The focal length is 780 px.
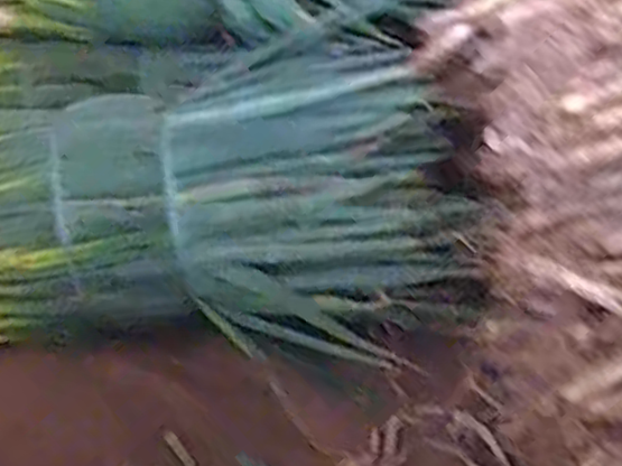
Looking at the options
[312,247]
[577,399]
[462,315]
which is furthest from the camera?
[462,315]

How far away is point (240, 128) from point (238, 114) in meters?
0.020

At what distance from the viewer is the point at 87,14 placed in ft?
3.652

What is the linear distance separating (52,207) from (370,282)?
368mm

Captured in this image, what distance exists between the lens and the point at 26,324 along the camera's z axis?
89.3 cm

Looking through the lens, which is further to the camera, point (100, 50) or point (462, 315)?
point (100, 50)

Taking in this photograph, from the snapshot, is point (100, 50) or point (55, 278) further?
point (100, 50)

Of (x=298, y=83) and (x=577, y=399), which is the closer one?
(x=577, y=399)

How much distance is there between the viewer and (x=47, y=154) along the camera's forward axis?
2.909 feet

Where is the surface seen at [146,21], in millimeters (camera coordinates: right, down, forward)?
(-242, -304, 1130)

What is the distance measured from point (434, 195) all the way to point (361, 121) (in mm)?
118

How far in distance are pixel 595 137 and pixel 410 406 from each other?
358mm

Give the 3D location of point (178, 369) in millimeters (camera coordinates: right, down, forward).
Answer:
(-168, 172, 960)

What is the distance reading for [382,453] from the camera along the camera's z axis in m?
0.911

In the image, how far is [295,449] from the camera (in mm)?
911

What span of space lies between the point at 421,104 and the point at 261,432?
429 mm

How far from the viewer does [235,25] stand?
1.140 meters

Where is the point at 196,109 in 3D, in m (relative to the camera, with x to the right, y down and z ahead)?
(-0.137, -0.145, 0.921)

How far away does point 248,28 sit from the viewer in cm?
114.0

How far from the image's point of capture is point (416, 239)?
35.19 inches

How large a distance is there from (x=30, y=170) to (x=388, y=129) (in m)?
0.417

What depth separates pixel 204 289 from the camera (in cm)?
88.6

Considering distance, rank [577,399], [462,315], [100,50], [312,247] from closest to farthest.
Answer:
[577,399] → [312,247] → [462,315] → [100,50]
